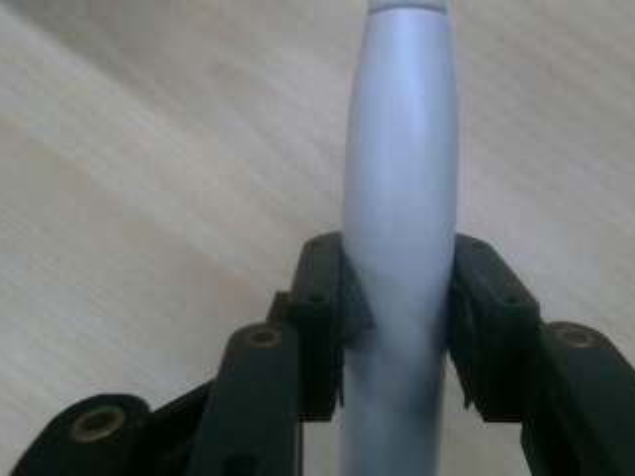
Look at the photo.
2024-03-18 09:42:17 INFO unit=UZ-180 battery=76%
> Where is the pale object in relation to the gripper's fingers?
Between the two fingers
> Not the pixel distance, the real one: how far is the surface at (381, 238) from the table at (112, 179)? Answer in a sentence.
I'd say 0.138 m.
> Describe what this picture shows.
A black two-fingered gripper holds a smooth, pale grey, rod-like object above a light wood-grain surface.
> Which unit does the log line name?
The log line names unit UZ-180.
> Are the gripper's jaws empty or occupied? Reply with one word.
Occupied
